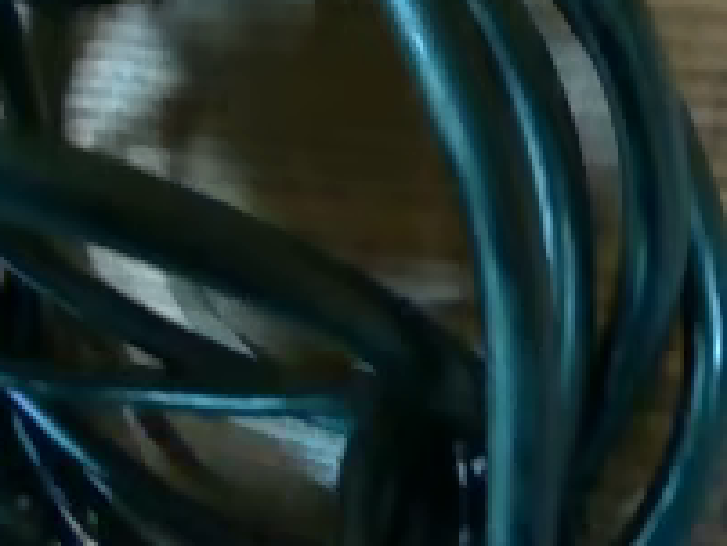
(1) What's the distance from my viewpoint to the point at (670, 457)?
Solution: approximately 11.2cm
